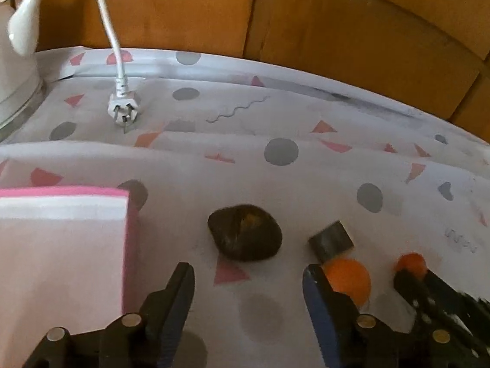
### The dark fruit at [244, 231] doesn't move. Which way, right or left, does the orange at [349, 279] need to travel in the image to reach it?
Left

### Taking the orange at [349, 279] as the starting point, is the pink-rimmed tray at [33, 195] up or down in the frame?
Up

### Hey, quick question: would the dark fruit at [244, 231] be narrow enough for the gripper if the fingers open to 2 cm?
No

### Locate the pink-rimmed tray at [33, 195] first; is the orange at [349, 279] on its left or right side in the image?
Right

